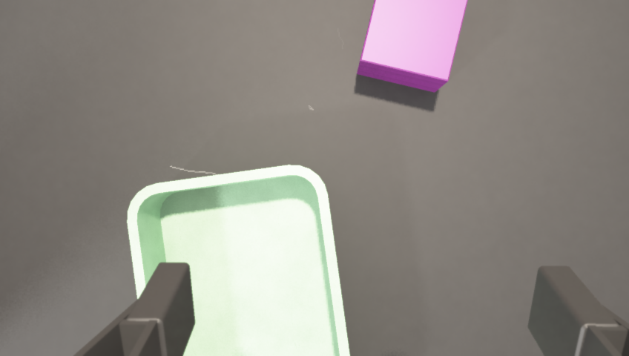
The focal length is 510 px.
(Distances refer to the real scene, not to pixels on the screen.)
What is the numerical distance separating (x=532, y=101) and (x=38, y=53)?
1.207 feet

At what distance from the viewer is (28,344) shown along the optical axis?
0.382m

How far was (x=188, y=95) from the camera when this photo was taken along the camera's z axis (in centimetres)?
38.0

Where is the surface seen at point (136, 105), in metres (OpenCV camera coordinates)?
(-0.132, -0.054, 0.381)

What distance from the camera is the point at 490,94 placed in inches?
14.74

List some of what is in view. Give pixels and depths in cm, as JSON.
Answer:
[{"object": "block", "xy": [412, 41], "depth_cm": 33.3}, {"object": "tray", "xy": [247, 259], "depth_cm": 37.5}]

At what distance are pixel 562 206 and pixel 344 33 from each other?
0.666 feet

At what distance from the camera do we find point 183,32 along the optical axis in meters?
0.380

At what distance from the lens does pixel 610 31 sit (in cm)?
37.3

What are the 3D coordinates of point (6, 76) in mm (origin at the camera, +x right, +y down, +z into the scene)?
(-231, -76, 384)

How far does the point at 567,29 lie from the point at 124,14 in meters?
0.326

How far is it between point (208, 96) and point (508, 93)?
22.1 centimetres

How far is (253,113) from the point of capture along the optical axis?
1.243ft

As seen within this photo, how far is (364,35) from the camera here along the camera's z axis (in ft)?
1.237

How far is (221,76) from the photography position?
0.380m
